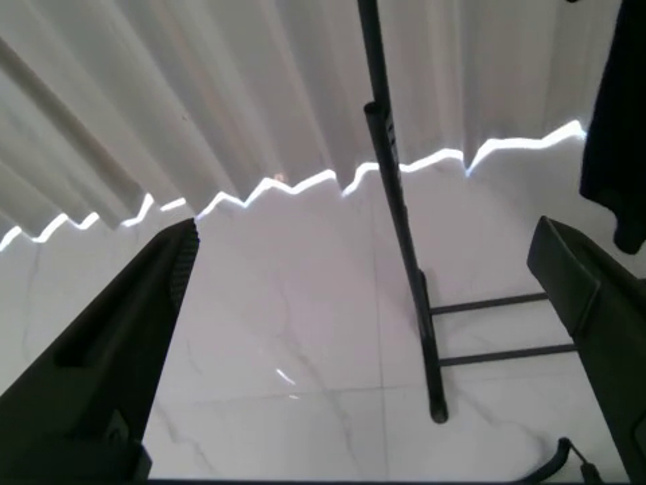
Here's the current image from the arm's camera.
<question>Need to know if the spot at pixel (285, 282) is further from the camera than the spot at pixel (407, 461).
1) No
2) Yes</question>
<answer>2)</answer>
<question>distance the spot at pixel (514, 364) and the spot at pixel (407, 461)
1) 13.1 inches
2) 6.5 inches</question>
<answer>1)</answer>
<question>Estimate the real-world distance between the spot at pixel (307, 371) and the spot at pixel (431, 332).
1) 62.2 inches
2) 13.0 inches
3) 28.4 inches</question>
<answer>2)</answer>
<question>How far apart, point to point, are the spot at pixel (486, 104) and the spot at pixel (481, 303)?
1) 6.6 inches
2) 10.0 inches
3) 15.3 inches
4) 23.2 inches</question>
<answer>4)</answer>
<question>Distance of the spot at pixel (431, 332) from the lens?
1) 90.2 inches
2) 195.2 inches
3) 41.7 inches</question>
<answer>3)</answer>
<question>Is it more than 20 inches from the camera to the spot at pixel (486, 104)?
1) No
2) Yes</question>
<answer>2)</answer>
